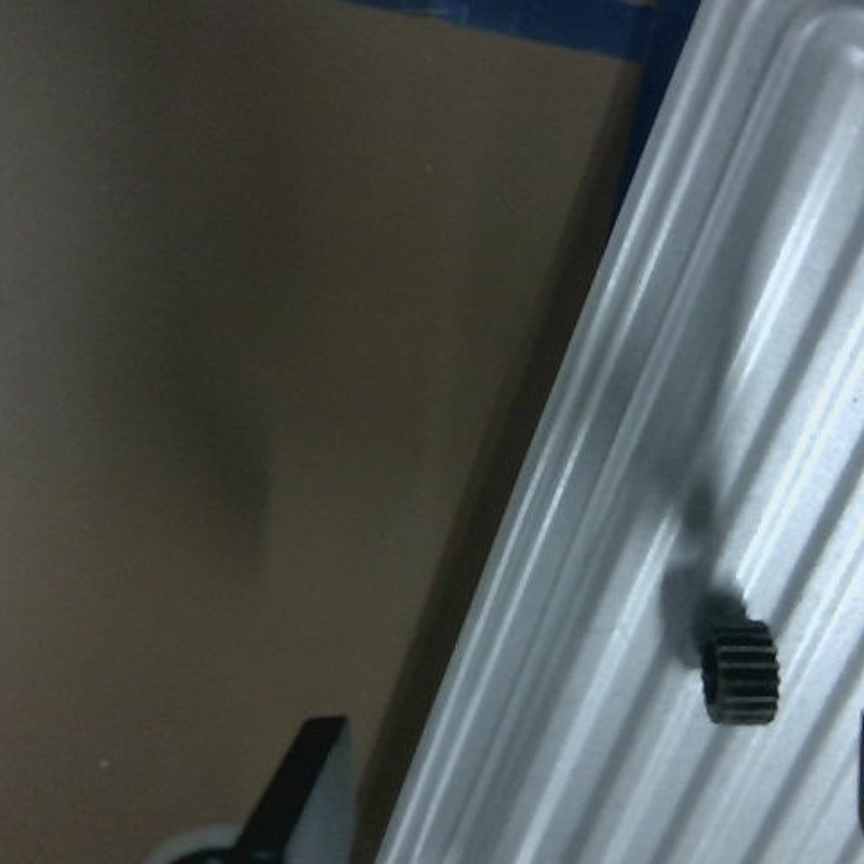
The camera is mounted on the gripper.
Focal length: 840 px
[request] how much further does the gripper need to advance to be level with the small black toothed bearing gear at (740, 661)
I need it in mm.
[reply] 17 mm.
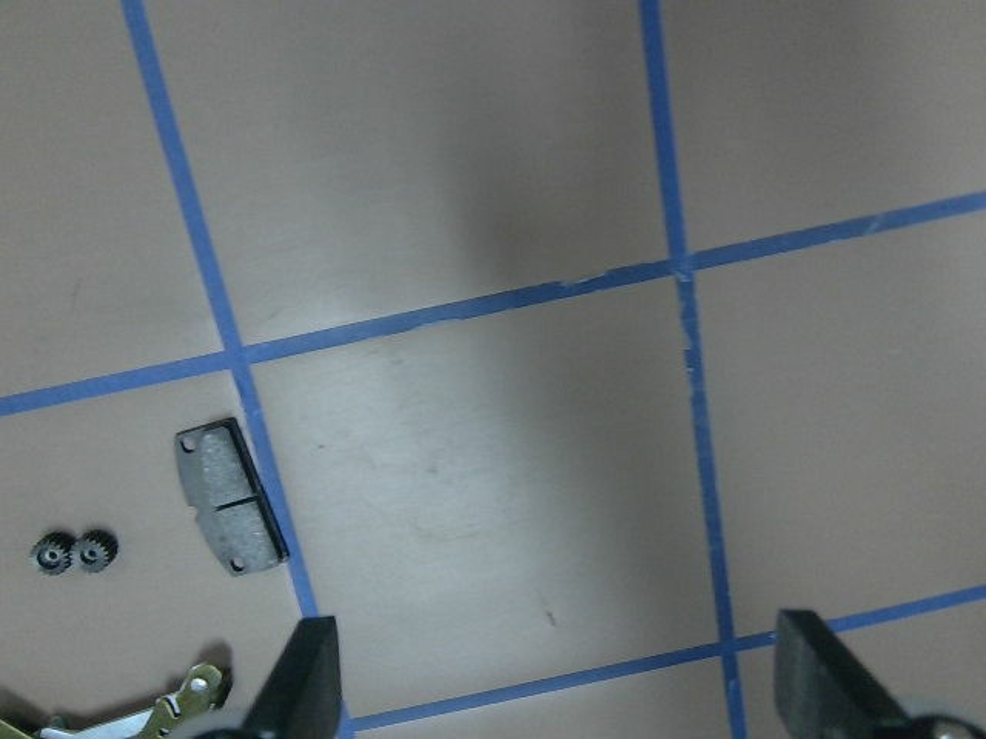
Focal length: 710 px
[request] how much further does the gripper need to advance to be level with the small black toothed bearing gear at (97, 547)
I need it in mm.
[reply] 225 mm.
